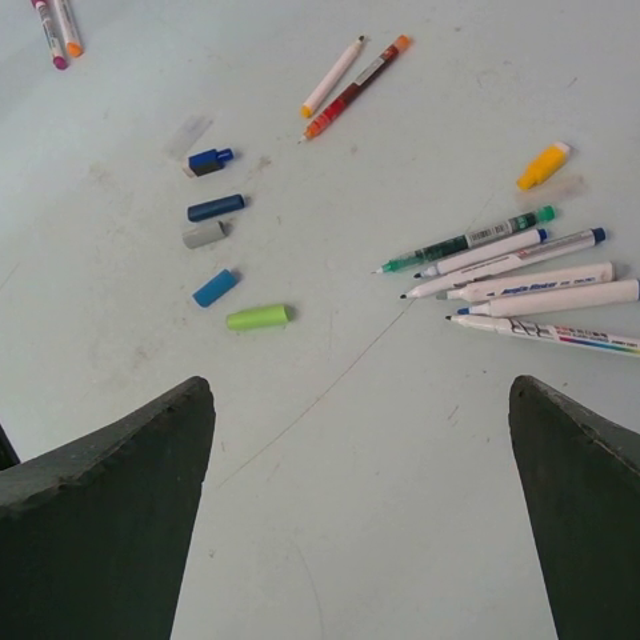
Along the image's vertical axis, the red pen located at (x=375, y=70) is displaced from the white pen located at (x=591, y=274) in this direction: up.
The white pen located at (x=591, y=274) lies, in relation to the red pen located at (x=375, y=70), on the right side of it in the image.
